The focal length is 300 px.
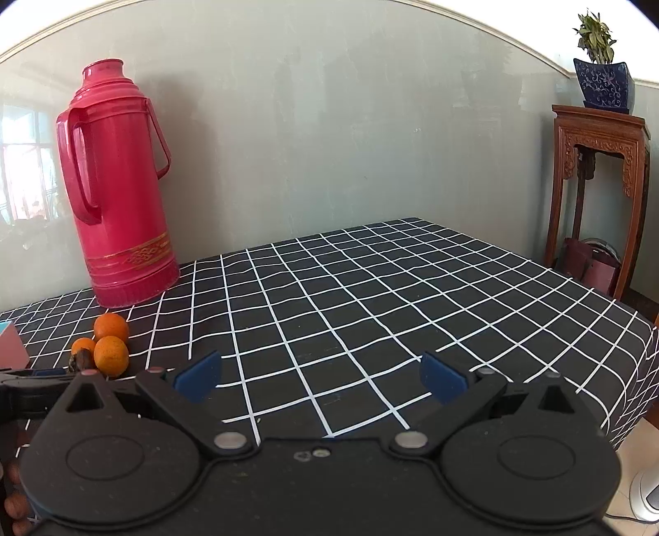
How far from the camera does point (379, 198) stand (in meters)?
0.619

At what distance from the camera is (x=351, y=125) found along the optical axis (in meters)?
0.545

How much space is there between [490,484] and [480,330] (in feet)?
0.829

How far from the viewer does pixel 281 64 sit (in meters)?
0.457

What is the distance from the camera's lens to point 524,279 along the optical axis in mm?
338

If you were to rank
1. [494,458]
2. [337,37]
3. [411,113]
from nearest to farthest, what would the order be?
[494,458], [337,37], [411,113]

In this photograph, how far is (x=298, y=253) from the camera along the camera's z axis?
19.34 inches

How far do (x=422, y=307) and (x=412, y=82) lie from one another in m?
0.527

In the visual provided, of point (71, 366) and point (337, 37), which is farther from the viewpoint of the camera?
point (337, 37)

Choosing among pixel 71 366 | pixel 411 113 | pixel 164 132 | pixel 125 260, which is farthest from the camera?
pixel 411 113

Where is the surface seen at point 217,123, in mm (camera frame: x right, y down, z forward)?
(-183, -269, 460)

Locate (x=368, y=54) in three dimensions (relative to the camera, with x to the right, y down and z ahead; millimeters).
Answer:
(94, -459, 499)

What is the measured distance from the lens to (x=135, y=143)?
32.0cm

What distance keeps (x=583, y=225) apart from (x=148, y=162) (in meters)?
1.347

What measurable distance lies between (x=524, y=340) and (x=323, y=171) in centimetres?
45.5

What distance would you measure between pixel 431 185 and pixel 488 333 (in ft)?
1.616

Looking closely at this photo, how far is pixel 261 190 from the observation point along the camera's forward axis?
0.531 metres

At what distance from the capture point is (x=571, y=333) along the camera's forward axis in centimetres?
22.7

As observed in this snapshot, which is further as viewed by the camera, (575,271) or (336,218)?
(575,271)

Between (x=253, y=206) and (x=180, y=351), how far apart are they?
1.092ft

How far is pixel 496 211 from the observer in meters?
0.767

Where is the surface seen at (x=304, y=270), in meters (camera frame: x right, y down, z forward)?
(-0.025, -0.012, 0.428)
